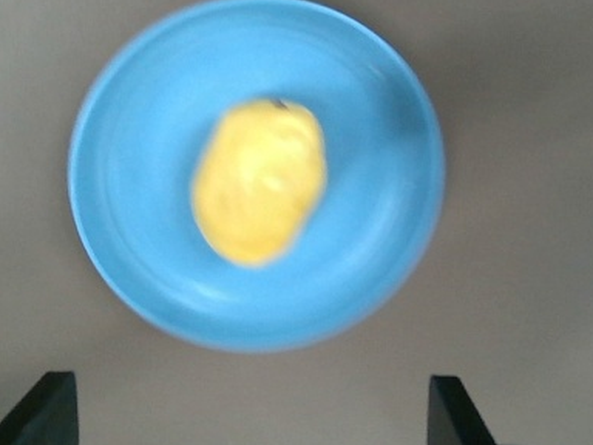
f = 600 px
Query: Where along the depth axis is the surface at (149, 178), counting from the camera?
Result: 329 mm
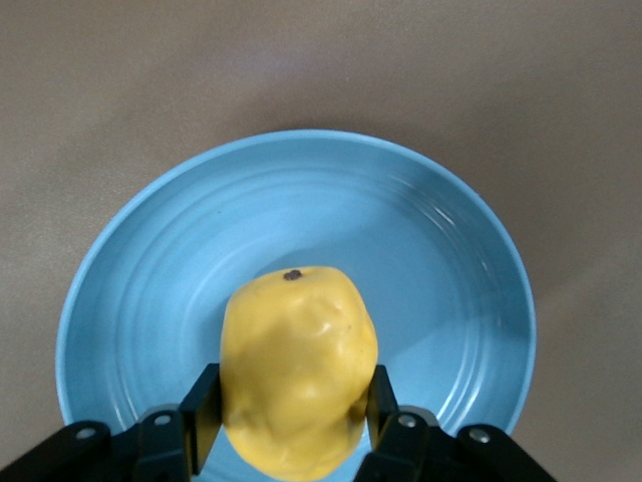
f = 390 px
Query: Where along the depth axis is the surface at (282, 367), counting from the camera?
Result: 132 mm
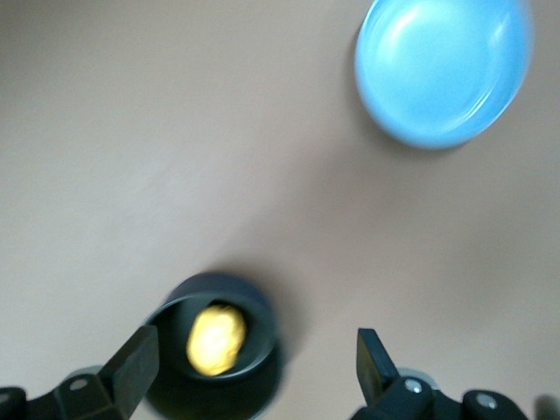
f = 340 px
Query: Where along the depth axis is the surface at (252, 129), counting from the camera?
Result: 415 mm
